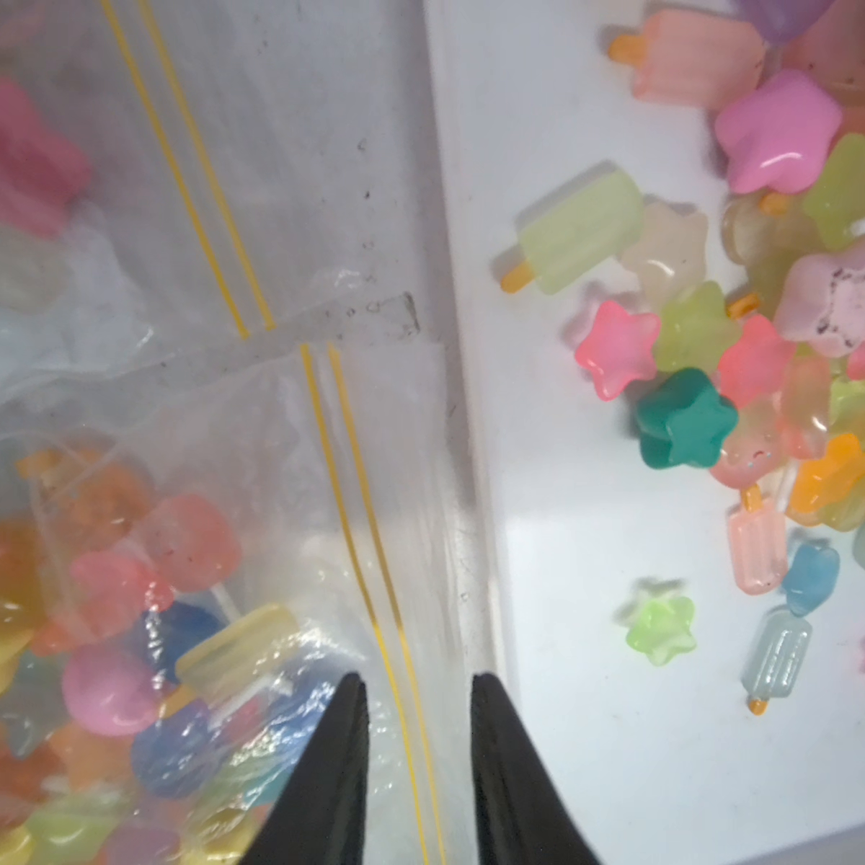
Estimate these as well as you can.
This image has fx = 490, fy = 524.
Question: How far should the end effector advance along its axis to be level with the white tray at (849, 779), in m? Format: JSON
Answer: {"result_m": 0.044}

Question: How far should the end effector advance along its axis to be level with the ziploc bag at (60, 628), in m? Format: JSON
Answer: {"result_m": 0.014}

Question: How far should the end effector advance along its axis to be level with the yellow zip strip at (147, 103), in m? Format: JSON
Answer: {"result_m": 0.043}

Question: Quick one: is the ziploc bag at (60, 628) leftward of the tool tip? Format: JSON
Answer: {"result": true}

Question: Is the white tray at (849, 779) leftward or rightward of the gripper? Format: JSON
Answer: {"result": "right"}

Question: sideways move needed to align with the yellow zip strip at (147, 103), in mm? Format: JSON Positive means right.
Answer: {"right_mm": -52}

